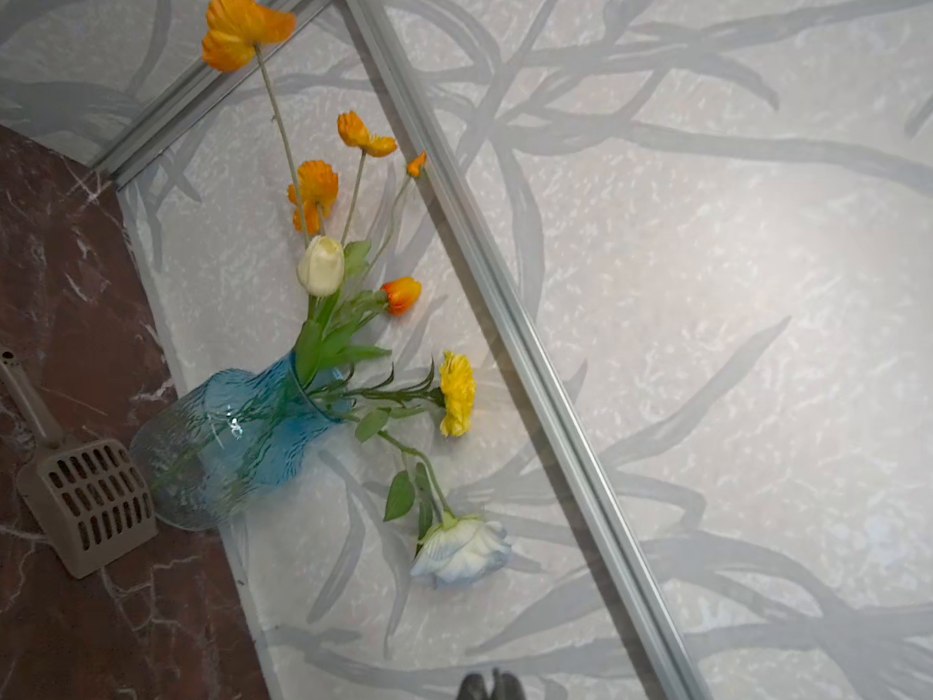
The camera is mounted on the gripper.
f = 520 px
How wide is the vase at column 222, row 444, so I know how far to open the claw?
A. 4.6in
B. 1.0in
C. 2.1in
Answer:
A
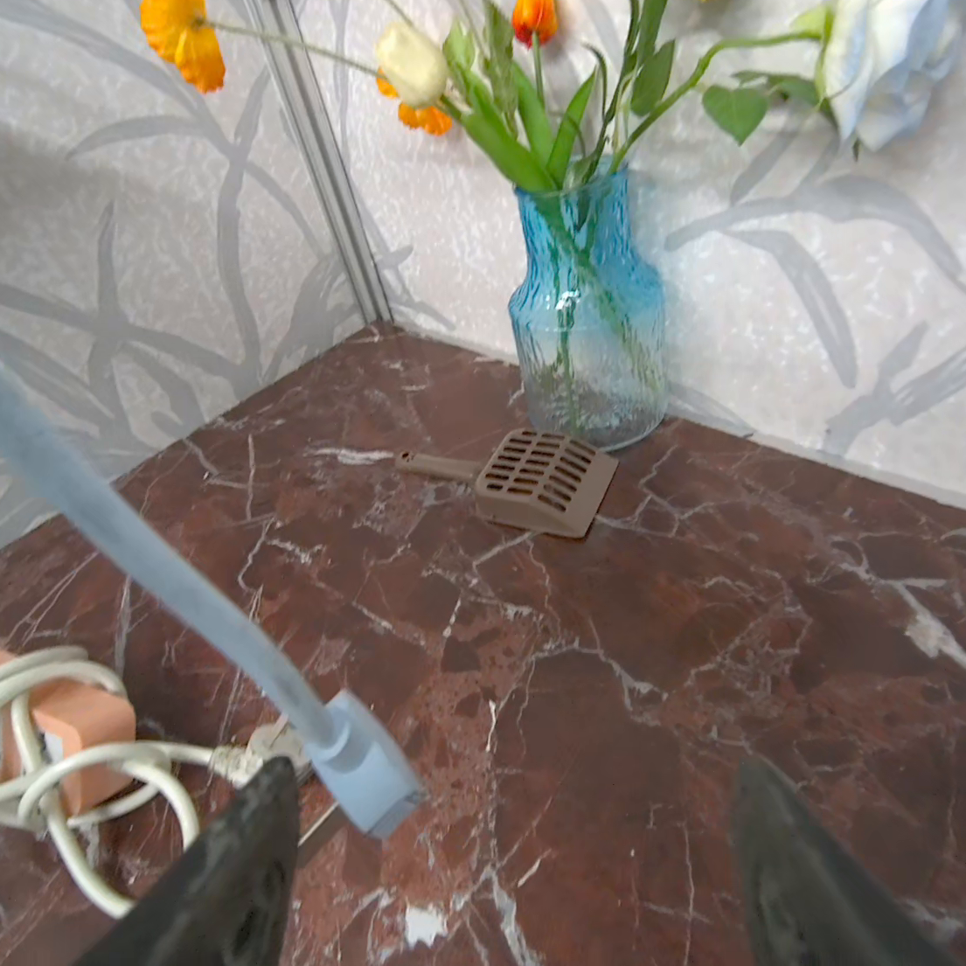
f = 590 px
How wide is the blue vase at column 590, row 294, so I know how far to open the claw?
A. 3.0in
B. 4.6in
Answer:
B
